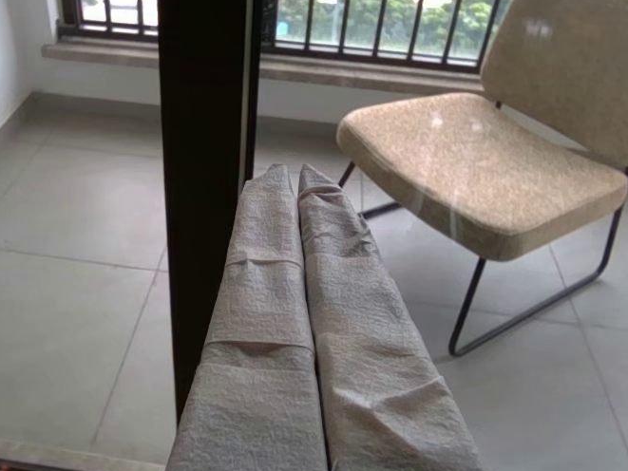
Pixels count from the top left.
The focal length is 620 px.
- the point at x=419, y=203 z distance from camera: 1.49 m
- Distance (the point at x=461, y=273, the point at x=419, y=203): 0.40 m
- camera-to-point at x=461, y=273 distance: 1.80 m
- estimated depth of the point at x=117, y=100: 2.23 m
- the point at x=293, y=117 distance from viewpoint: 2.27 m
